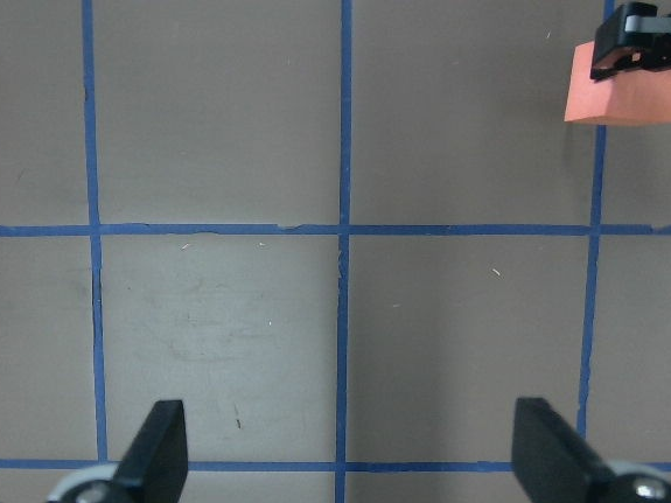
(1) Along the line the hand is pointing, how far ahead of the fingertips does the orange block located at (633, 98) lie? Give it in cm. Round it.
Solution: 29
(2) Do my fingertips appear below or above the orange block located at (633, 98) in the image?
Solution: below
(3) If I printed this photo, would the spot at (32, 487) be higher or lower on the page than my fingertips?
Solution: lower
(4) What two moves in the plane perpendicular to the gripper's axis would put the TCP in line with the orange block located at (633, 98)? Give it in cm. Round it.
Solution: 23 to the right; 12 up
